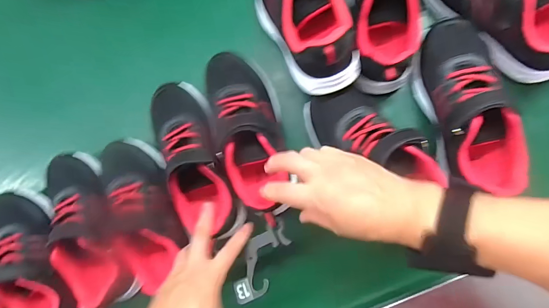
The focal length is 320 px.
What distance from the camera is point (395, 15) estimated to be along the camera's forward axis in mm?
359

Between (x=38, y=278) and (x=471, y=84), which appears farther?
(x=38, y=278)

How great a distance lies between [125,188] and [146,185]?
0.082ft

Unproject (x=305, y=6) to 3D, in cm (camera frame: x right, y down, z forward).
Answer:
(3.4, -16.4, 35.5)

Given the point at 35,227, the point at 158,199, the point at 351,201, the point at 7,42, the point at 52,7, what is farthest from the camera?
the point at 52,7

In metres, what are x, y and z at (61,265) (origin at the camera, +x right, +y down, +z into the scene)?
(-0.261, 0.137, 0.379)

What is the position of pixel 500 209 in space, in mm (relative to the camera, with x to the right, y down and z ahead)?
(159, 39, 223)

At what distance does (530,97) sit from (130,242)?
523 millimetres

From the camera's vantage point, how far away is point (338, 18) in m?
0.339

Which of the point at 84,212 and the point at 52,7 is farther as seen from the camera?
the point at 52,7

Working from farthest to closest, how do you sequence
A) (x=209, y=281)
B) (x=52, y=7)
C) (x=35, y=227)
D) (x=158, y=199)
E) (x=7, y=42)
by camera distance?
(x=52, y=7) → (x=7, y=42) → (x=35, y=227) → (x=158, y=199) → (x=209, y=281)

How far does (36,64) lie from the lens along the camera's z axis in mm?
1000

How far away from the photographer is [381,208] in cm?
25.6

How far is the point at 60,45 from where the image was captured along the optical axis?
1.069 meters

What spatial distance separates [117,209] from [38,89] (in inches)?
36.01

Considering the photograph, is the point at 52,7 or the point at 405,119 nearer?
the point at 405,119

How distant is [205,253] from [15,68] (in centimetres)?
100.1

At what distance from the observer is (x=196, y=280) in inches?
11.99

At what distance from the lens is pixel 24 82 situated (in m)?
0.987

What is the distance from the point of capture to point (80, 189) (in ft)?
1.348

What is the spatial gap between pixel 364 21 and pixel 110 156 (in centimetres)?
35.8

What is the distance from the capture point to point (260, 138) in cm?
34.7

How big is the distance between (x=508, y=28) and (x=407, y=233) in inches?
10.33
